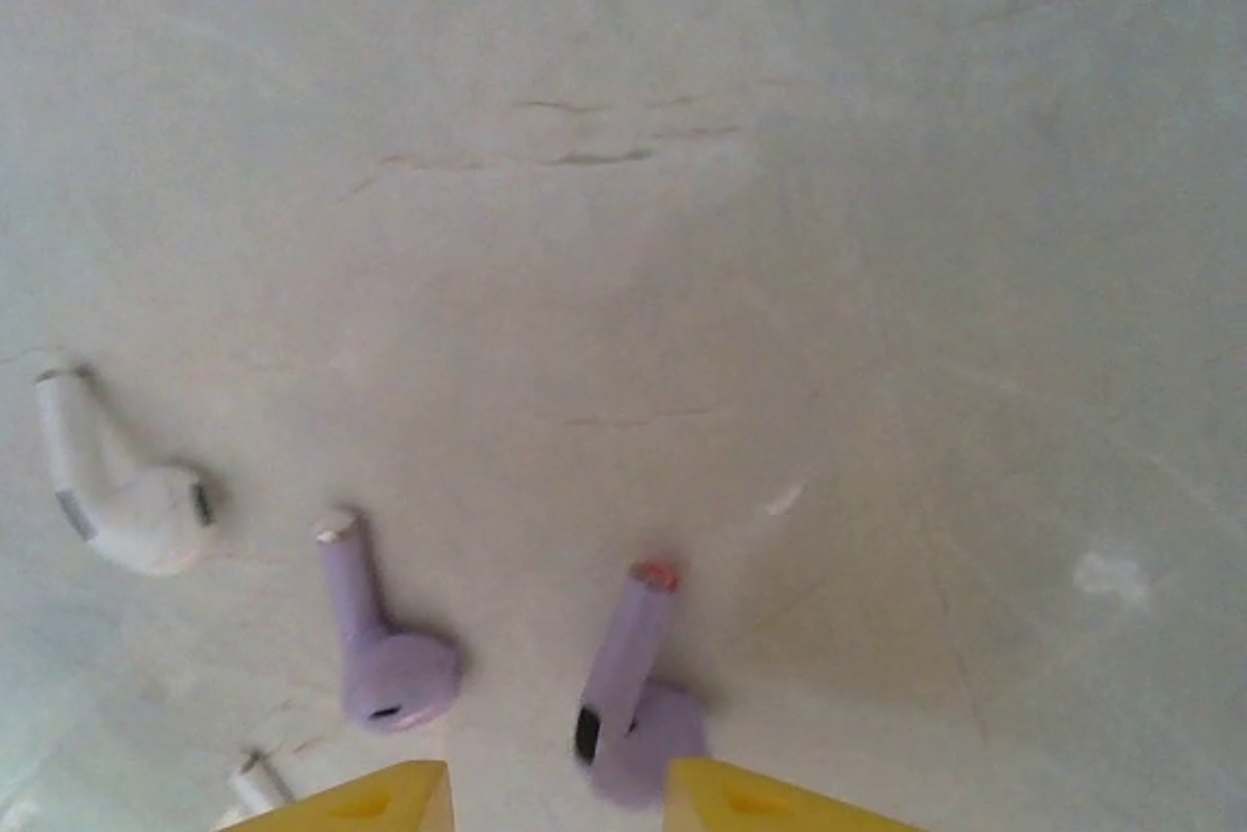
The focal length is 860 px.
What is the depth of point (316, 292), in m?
0.097
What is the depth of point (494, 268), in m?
0.087
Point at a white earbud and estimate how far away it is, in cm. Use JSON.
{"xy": [148, 522], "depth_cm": 11.8}
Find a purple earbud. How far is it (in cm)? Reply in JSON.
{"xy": [641, 724], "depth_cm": 10.1}
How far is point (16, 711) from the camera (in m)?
0.198
